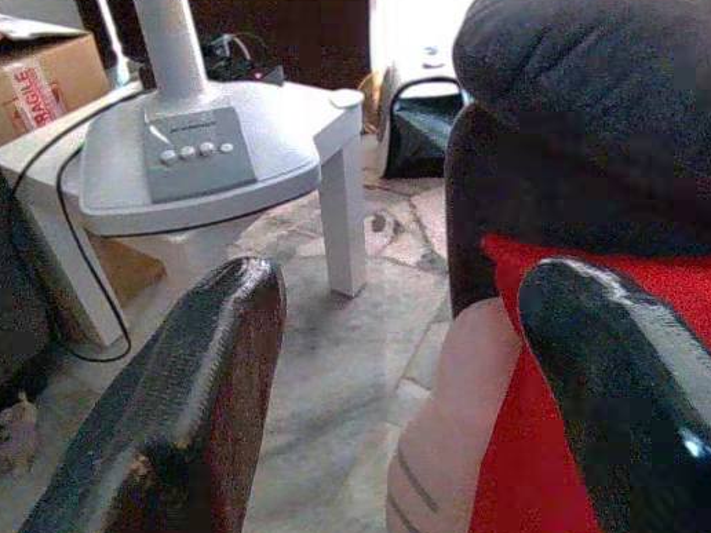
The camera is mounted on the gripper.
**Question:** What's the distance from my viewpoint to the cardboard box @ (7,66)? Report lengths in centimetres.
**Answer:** approx. 72.9 cm

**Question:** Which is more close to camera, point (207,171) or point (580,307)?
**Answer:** point (580,307)

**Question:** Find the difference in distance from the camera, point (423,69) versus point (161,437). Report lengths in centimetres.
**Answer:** approx. 101.9 cm

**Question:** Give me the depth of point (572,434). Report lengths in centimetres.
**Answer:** approx. 8.6 cm

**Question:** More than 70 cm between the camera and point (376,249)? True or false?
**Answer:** true

